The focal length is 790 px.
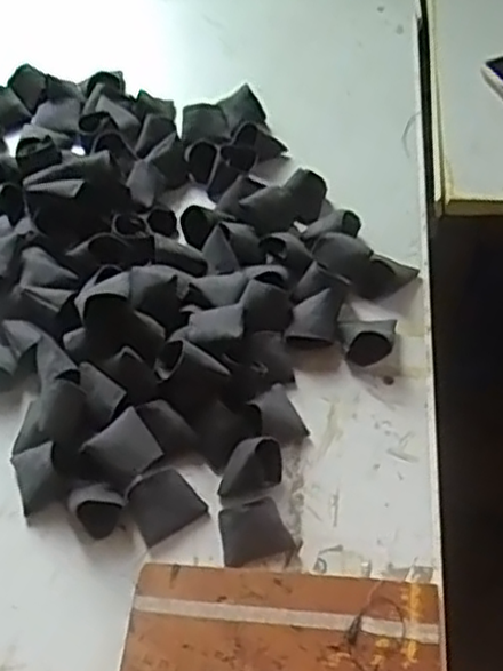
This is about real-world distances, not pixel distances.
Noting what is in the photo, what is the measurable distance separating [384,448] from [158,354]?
0.165 m

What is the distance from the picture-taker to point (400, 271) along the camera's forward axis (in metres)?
0.589

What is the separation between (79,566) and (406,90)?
50.1 cm

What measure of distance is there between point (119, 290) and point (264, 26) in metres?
0.414

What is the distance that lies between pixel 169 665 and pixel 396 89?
21.03 inches

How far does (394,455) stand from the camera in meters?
0.509

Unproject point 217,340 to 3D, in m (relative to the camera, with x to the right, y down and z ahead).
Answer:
(-0.022, 0.005, 0.522)

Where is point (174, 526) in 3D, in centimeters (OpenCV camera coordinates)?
(-4.9, 12.2, 48.6)

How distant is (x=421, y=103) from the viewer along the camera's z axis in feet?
2.346

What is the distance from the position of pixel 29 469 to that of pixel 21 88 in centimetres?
40.3

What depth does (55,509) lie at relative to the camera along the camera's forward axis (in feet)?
1.611

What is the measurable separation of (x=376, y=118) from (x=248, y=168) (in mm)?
134

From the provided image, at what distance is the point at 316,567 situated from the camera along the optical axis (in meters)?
0.465

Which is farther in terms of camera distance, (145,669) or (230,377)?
(230,377)

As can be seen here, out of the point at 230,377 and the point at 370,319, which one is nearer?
the point at 230,377

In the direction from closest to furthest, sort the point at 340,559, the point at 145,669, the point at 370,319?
the point at 145,669, the point at 340,559, the point at 370,319

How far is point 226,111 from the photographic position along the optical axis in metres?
0.716

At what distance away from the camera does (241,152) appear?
2.172 feet

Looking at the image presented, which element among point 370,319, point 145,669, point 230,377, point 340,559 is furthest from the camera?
point 370,319

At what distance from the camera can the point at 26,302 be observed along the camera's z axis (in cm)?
57.0

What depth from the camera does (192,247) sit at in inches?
24.06

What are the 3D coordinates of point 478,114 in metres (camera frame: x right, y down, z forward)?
(0.193, -0.183, 0.696)

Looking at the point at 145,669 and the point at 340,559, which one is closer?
the point at 145,669
